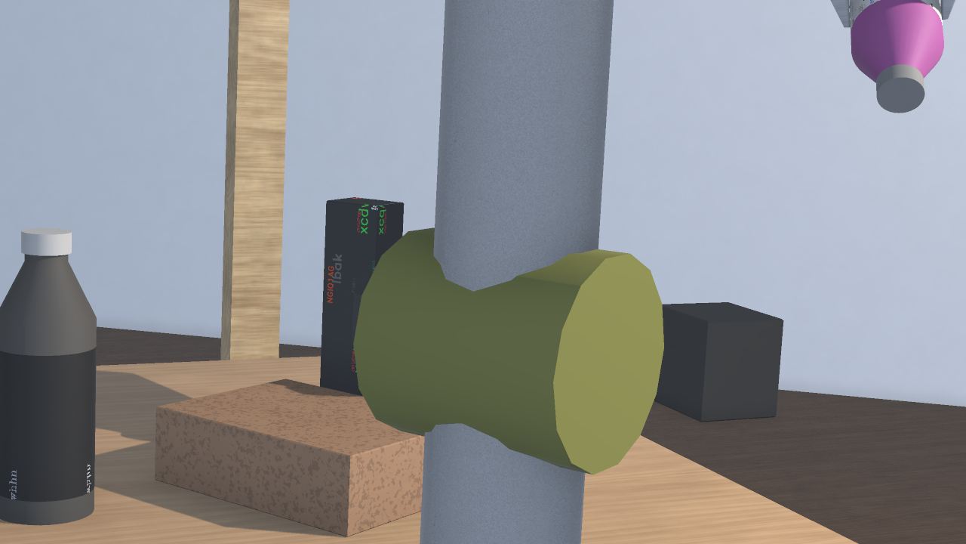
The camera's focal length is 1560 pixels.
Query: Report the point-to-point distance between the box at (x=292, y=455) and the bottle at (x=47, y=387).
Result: The distance is about 6.1 inches.
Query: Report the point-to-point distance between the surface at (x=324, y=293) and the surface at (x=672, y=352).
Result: The distance is about 123.8 inches.
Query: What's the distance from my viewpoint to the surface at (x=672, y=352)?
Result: Estimated at 166.0 inches.
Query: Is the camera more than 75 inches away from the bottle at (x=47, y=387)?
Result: No.
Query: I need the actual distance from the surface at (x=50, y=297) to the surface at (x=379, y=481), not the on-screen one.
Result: Approximately 9.1 inches.
